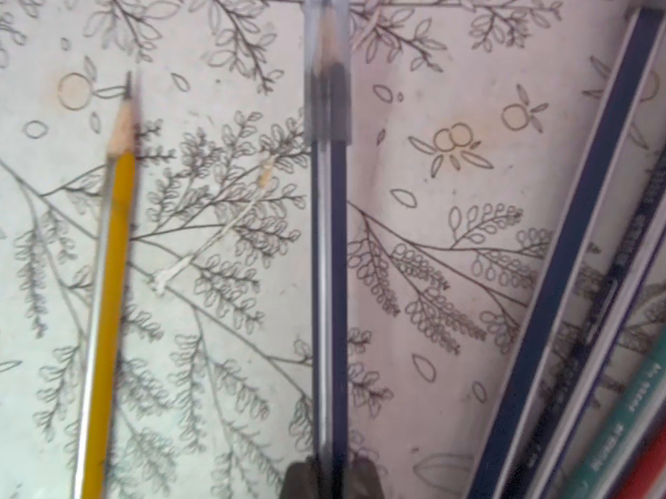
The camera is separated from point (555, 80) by 11.1cm.
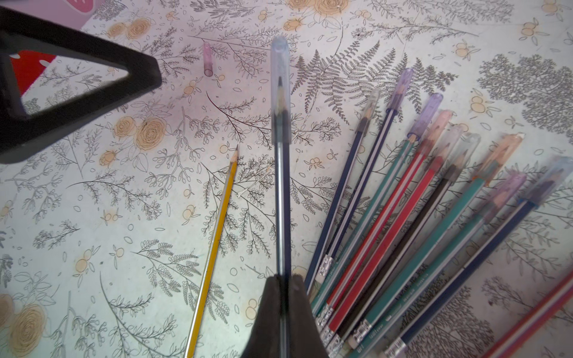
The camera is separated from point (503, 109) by 17.7cm.
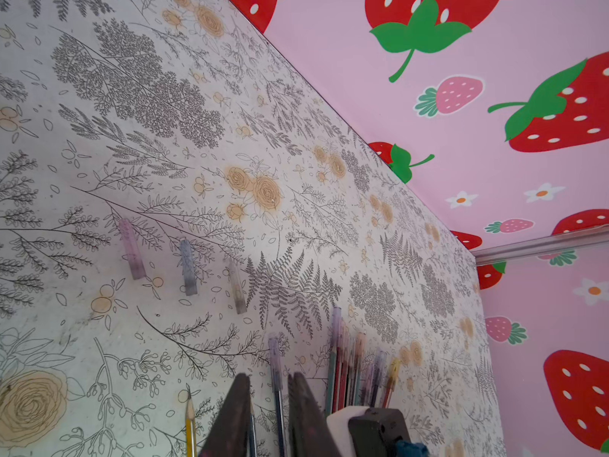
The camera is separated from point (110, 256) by 18.2cm.
